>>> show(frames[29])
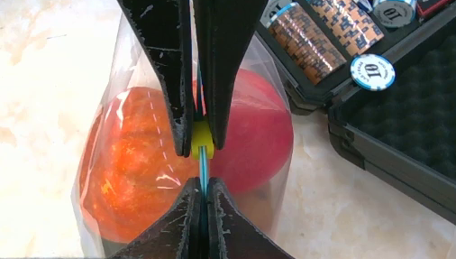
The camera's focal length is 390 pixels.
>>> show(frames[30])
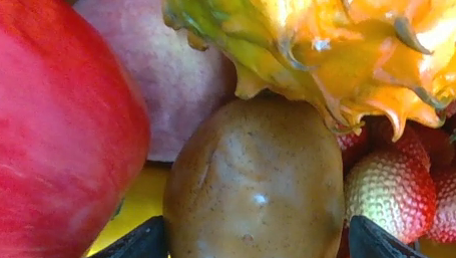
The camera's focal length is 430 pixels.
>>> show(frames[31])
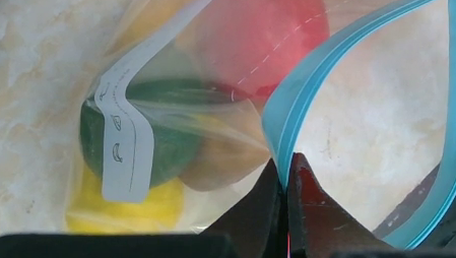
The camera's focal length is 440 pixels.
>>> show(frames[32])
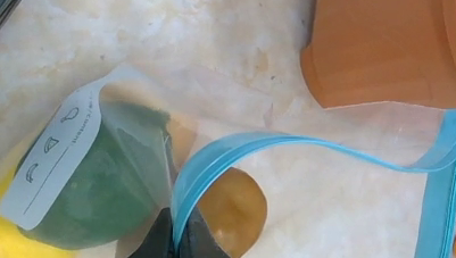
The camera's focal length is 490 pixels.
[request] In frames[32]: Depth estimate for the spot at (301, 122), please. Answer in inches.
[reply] 17.0 inches
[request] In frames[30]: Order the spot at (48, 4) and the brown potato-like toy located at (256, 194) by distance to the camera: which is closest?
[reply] the spot at (48, 4)
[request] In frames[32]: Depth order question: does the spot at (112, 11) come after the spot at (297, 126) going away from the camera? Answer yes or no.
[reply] no
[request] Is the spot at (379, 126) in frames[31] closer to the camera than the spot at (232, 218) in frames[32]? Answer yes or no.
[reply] no
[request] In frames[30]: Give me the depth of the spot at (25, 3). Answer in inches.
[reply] 3.7 inches
